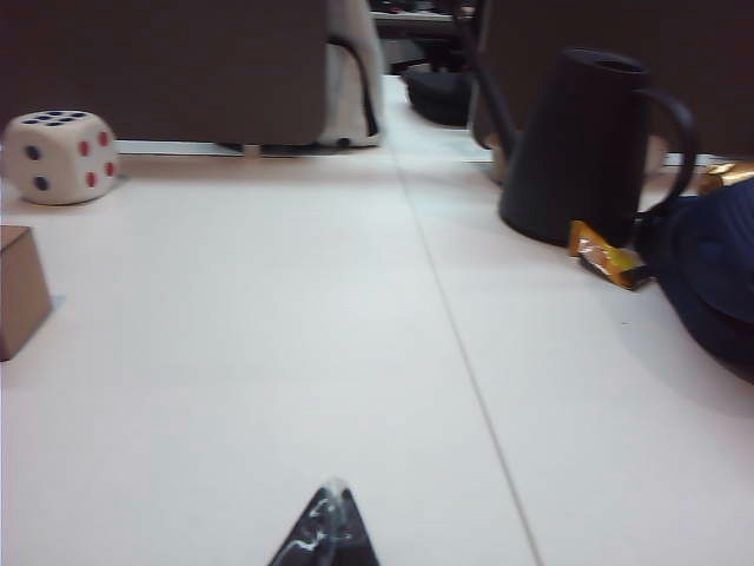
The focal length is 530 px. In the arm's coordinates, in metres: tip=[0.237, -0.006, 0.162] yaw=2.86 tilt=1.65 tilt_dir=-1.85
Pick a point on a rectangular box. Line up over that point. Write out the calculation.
Rectangular box: pixel (25, 295)
Spot straight below the gripper: below the picture
Gap right in the picture ≈ -0.235 m
Gap up in the picture ≈ 0.244 m
Picture right, in the arm's axes = (cos(yaw), sin(yaw)) = (cos(2.86), sin(2.86)) = (-0.961, 0.278)
Picture up, in the arm's axes = (-sin(yaw), cos(yaw)) = (-0.278, -0.961)
Move = gap right × picture right + gap up × picture up = -0.235 × (-0.961, 0.278) + 0.244 × (-0.278, -0.961) = (0.158, -0.300) m
New position = tip + move = (0.237, -0.006) + (0.158, -0.300) = (0.395, -0.306) m
Length of the move = √(0.158² + (-0.300)²) = 0.339 m
Lined up to begin with (within 0.02 m)? 0.339 ≥ 0.02, so no
